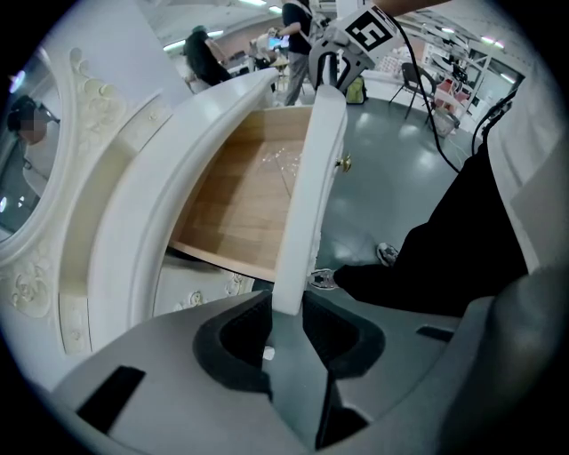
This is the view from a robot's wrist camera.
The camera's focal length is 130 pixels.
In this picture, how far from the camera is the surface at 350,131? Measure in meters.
1.139 meters.

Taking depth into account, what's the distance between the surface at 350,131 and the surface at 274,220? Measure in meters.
1.499 meters.

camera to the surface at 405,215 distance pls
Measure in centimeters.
78.1 centimeters.

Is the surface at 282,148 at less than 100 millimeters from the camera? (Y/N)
N.

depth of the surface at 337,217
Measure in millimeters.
868 millimeters.

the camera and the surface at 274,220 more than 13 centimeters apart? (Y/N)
Y.

